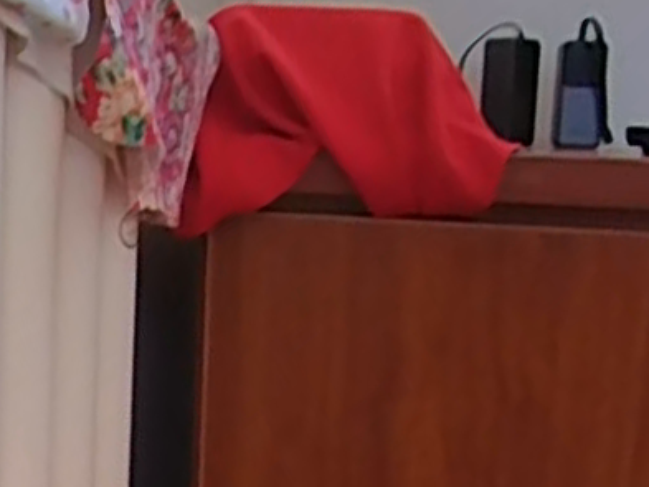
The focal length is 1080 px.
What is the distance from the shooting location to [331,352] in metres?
0.83

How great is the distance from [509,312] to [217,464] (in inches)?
10.00

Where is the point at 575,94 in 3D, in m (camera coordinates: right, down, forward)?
(0.304, -0.180, 1.341)

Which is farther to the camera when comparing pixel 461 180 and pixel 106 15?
pixel 461 180

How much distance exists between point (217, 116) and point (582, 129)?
2.233 ft

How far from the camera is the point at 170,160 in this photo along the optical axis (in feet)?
2.21

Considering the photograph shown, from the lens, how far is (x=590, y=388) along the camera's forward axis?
2.707 feet

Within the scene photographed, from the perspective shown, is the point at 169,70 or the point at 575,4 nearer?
the point at 169,70

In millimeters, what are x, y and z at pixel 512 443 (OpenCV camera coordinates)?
(143, 152, 831)

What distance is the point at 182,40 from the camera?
2.092 ft

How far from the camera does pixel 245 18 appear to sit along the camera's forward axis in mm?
804

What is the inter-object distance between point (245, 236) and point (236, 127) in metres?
0.08

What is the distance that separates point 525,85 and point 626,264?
0.56 m

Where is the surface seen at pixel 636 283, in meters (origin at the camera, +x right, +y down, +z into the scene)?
(0.227, 0.029, 0.806)

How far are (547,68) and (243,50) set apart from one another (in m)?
0.68

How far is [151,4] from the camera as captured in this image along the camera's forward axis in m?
0.58

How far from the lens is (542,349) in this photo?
826 mm

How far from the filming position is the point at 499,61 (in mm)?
1325

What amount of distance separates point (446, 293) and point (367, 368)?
0.277 ft

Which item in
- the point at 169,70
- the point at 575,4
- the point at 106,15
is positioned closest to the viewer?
the point at 106,15

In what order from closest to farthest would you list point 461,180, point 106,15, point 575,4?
point 106,15, point 461,180, point 575,4

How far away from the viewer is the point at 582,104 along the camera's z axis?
1.33m

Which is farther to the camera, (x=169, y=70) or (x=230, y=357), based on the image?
(x=230, y=357)
